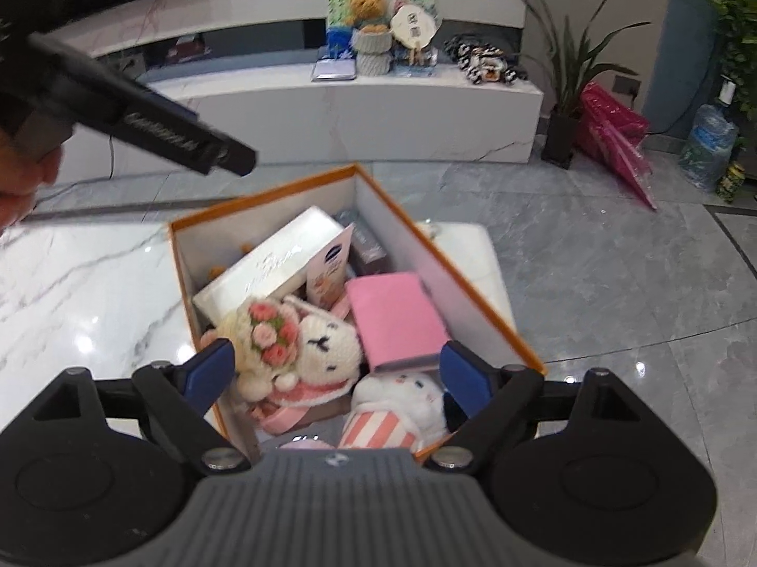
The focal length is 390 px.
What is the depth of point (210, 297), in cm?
35.2
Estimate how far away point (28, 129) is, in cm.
12.7
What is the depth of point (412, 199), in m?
1.232
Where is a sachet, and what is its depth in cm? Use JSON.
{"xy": [327, 275], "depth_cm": 36.3}
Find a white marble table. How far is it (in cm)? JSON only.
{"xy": [59, 277], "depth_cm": 47.1}
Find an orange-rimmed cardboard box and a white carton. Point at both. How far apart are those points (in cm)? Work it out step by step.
Orange-rimmed cardboard box: pixel (262, 202), depth ≈ 39.6 cm
White carton: pixel (273, 262), depth ≈ 36.5 cm
Offset in the image plane ≈ 6.3 cm
Depth offset = 39.6 - 36.5 = 3.1 cm
Distance = √(offset in the image plane² + depth offset²) = √(6.3² + 3.1²) = 7.0 cm
